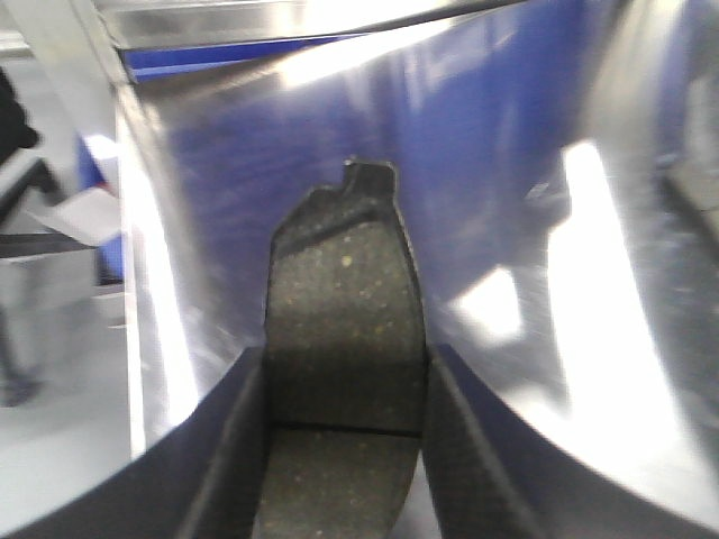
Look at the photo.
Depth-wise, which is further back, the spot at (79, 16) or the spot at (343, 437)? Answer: The spot at (79, 16)
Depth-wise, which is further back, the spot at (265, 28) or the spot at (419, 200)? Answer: The spot at (265, 28)
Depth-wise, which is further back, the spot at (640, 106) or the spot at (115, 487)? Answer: The spot at (640, 106)
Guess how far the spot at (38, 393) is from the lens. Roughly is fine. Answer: 1100 millimeters
